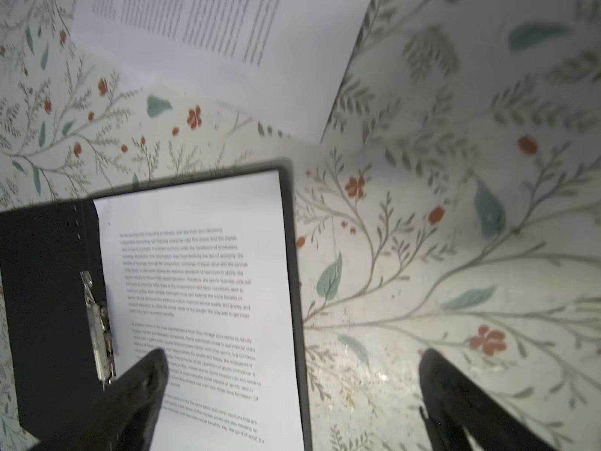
the surface at column 243, row 218 distance to camera (meters): 0.188
the surface at column 328, row 331 distance from viewpoint (meters): 0.175
the surface at column 483, row 95 depth (from camera) (meters): 0.129
closest between the surface at column 423, row 77 and the surface at column 86, row 366: surface at column 423, row 77
the surface at column 326, row 42 range from camera (meters): 0.157
range the surface at column 86, row 366 to the surface at column 328, row 331 (meters): 0.308
distance the surface at column 184, row 55 to the surface at column 243, row 218 (meters): 0.136
the surface at column 184, row 55 observed depth (meters): 0.202
